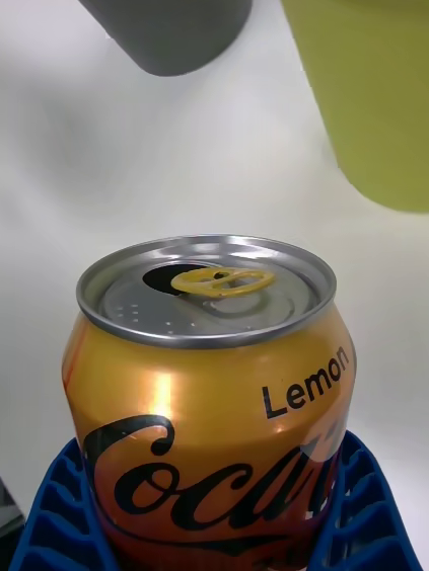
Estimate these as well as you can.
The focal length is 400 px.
Operator: Distance, pixel (127, 68) to pixel (422, 275), in mm?
Robot: 431 mm
Operator: Distance of pixel (422, 104) from the lens, in mm?
Robot: 184 mm
Operator: What's the camera's distance to pixel (298, 116), in mm?
Robot: 398 mm
Operator: What distance separates pixel (356, 117) from the camera, in mm?
Robot: 228 mm
